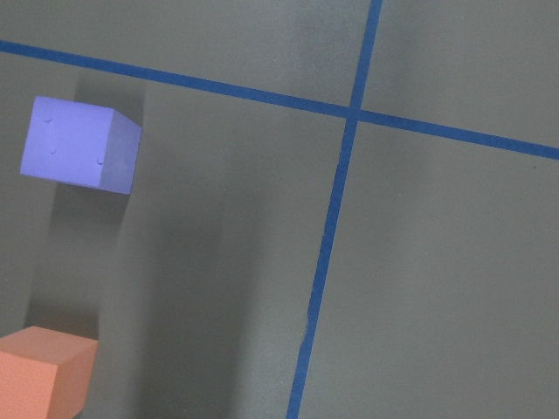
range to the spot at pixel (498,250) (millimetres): 349
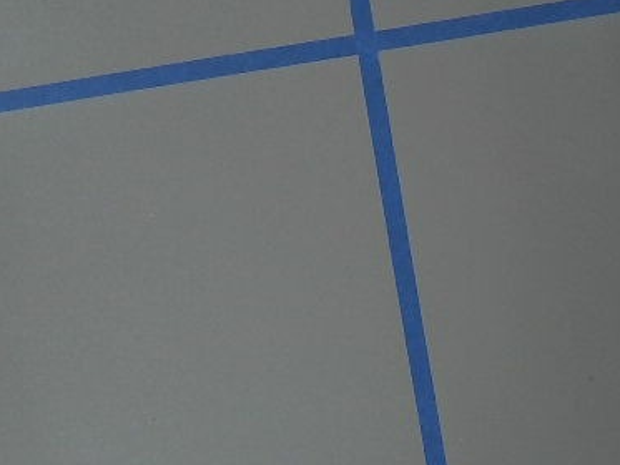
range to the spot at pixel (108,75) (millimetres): 388
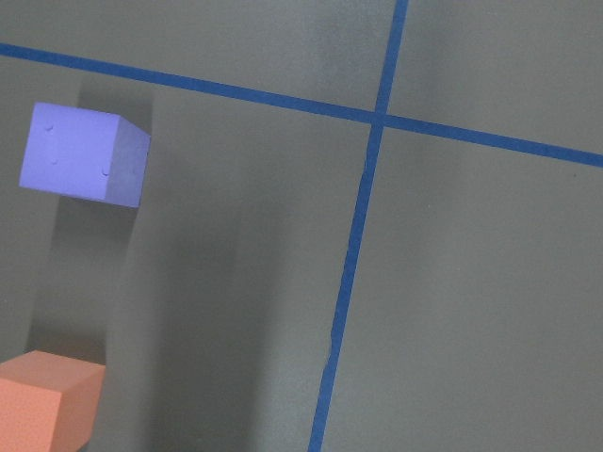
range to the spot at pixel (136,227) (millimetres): 356
